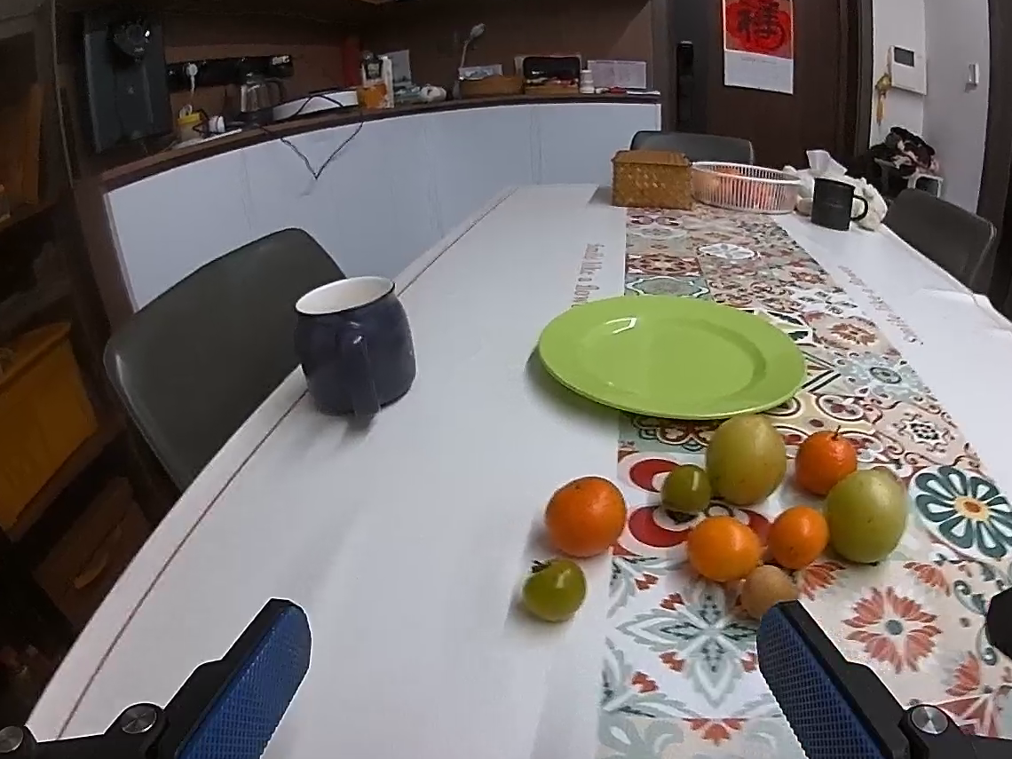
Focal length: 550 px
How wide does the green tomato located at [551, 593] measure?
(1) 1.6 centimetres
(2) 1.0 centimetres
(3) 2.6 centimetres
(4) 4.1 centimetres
3
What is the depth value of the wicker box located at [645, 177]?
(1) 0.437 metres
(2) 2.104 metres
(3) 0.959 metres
3
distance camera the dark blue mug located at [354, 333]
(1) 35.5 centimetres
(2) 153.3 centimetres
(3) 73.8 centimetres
1
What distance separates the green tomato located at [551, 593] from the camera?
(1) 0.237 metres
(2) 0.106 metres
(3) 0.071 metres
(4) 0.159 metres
1
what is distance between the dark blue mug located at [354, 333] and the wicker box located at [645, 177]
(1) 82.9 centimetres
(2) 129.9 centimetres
1
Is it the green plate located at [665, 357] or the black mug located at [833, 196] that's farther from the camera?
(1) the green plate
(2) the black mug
2
